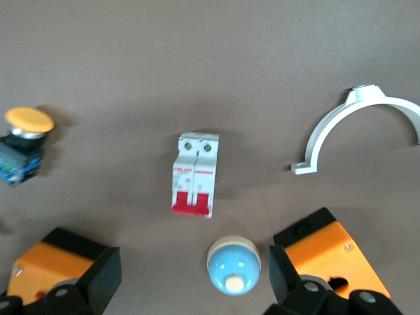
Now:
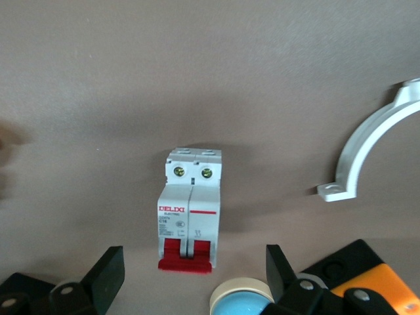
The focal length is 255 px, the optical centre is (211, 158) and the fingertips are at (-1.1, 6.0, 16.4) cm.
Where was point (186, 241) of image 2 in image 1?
[192, 193]
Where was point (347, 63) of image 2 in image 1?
[312, 72]
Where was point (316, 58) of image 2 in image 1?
[290, 68]
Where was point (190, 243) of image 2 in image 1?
[194, 195]
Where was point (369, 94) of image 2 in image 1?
[328, 96]
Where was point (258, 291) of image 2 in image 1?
[245, 245]
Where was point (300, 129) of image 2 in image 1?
[278, 120]
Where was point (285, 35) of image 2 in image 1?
[267, 51]
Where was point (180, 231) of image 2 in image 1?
[188, 186]
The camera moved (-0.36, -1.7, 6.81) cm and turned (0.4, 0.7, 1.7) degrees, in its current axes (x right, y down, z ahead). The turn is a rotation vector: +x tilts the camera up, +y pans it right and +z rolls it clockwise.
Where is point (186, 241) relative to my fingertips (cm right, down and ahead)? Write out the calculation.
In image 1: (192, 193)
Lens distortion: small
Without the rotation = (192, 193) rotated by (-0.4, -0.7, -1.7) degrees = (190, 195)
Shift in y = 195 - 241 = -46 px
Pixels from centre = 195 - 158 = 37 px
Depth = (focal length · move down - pixels from centre · move ahead) / shift = (255 · (-1.7) - 37 · 6.81) / (-46) = (-433.5 - 251.97) / (-46) = -685.47 / (-46) = 14.9 cm
Right of the camera = (x - centre x) · depth / focal length = (186 - 211) · 14.9 / 255 = -1.5 cm
Down from the camera = (y - centre y) · depth / focal length = (241 - 158) · 14.9 / 255 = 4.8 cm
Offset = (right, down, depth) - fingertips = (-1.5, 4.8, 14.9) - (-1.1, 6.0, 16.4) = (-0.4, -1.2, -1.5) cm
Would closing now pinch that exact spot? maybe
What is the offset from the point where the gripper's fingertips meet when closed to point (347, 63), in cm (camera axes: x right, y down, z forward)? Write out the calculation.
In image 1: (312, 72)
Lens distortion: small
Without the rotation = (312, 72) rotated by (-0.4, -0.7, -1.7) degrees = (306, 71)
Shift in x = 306 - 347 = -41 px
Pixels from centre = 306 - 211 = 95 px
Depth = (focal length · move right - pixels from centre · move ahead) / shift = (255 · (-0.36) - 95 · 6.81) / (-41) = (-91.8 - 646.95) / (-41) = -738.75 / (-41) = 18.0 cm
Right of the camera = (x - centre x) · depth / focal length = (347 - 211) · 18.0 / 255 = 9.6 cm
Down from the camera = (y - centre y) · depth / focal length = (63 - 158) · 18.0 / 255 = -6.7 cm
Offset = (right, down, depth) - fingertips = (9.6, -6.7, 18.0) - (-1.1, 6.0, 16.4) = (10.7, -12.7, 1.6) cm
Would closing now pinch that exact spot? no
